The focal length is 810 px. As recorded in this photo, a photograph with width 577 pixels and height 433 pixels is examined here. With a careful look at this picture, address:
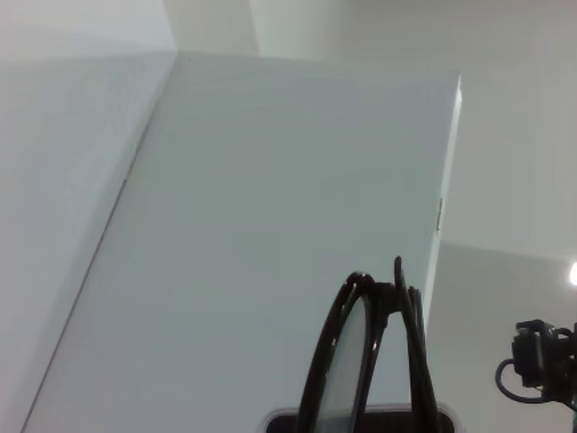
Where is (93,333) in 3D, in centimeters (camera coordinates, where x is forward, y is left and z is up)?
(88.7, 21.3, -12.9)

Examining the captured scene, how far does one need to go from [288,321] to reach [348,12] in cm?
188.9

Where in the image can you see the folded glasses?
(355,425)

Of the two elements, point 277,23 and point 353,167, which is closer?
point 353,167

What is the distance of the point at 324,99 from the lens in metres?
1.03

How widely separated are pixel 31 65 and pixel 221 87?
0.32 meters

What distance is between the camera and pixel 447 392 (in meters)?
1.84

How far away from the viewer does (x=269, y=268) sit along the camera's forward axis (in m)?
0.91

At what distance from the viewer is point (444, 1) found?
260.7 centimetres

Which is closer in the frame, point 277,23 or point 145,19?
point 145,19

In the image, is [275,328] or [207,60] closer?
[275,328]

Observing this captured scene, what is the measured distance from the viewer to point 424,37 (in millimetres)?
2533

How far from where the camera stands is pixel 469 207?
2.14 meters

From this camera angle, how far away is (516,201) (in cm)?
213.1

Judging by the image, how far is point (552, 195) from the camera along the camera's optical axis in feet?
6.99

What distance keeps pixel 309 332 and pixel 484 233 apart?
4.281ft

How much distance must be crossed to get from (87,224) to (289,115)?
0.29m

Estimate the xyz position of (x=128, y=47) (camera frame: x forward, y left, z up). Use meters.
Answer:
(0.977, 0.193, 0.205)
